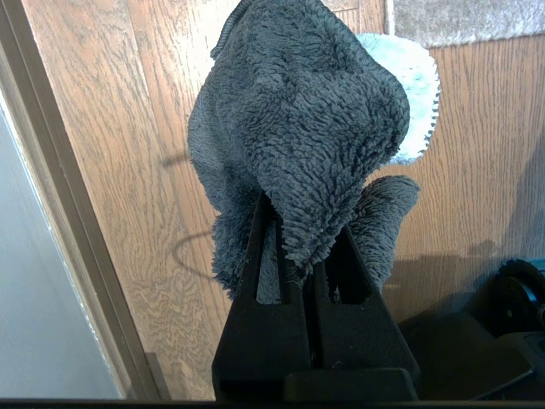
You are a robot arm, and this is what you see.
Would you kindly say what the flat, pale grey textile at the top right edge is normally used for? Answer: Covering the floor, as a rug or mat
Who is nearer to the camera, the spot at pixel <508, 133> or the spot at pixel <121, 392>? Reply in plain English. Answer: The spot at pixel <508, 133> is the nearer one.
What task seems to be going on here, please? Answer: Picking up a fluffy cloth
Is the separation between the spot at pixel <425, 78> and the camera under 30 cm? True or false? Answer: true
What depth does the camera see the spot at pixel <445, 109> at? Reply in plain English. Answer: The spot at pixel <445, 109> sits about 46.0 cm away.
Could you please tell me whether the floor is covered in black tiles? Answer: No, the floor is brown with a wood-grain look.
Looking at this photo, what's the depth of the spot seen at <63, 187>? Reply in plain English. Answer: Approximately 45.0 cm.
